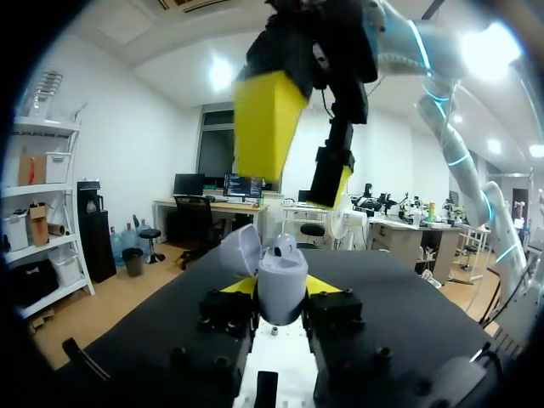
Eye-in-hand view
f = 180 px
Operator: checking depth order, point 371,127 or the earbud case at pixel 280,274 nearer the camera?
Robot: earbud case at pixel 280,274
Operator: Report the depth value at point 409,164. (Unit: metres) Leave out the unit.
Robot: 2.44
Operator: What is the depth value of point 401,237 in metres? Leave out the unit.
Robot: 1.30
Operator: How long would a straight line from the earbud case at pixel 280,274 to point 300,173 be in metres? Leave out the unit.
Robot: 2.86
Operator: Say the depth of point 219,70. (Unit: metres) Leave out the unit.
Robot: 1.75
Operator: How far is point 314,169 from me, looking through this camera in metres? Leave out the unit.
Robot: 2.82
